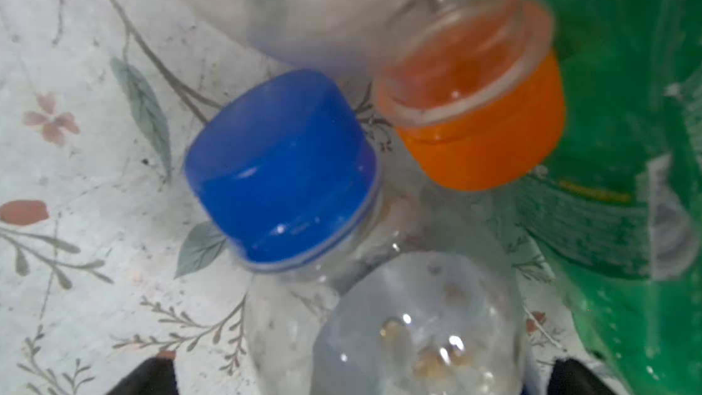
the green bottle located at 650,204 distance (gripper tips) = 70 millimetres.
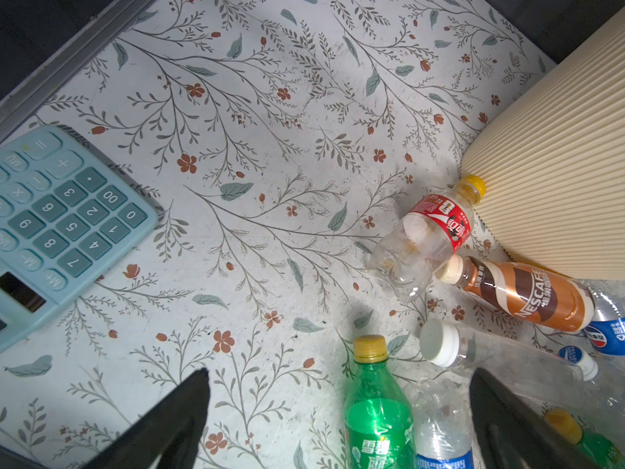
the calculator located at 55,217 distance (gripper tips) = 257 millimetres.
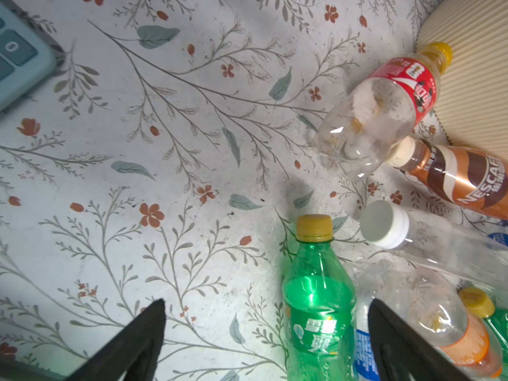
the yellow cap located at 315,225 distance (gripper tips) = 91 millimetres.
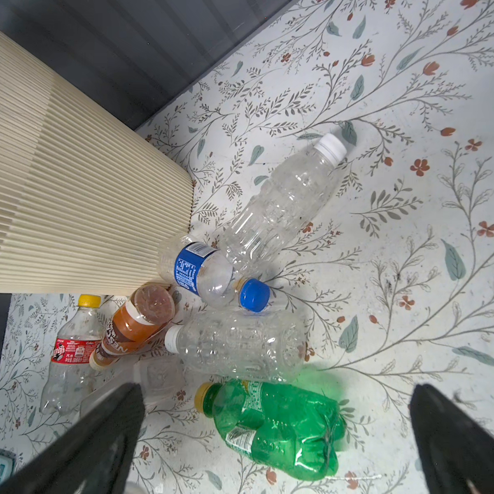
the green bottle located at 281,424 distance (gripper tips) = 173 millimetres.
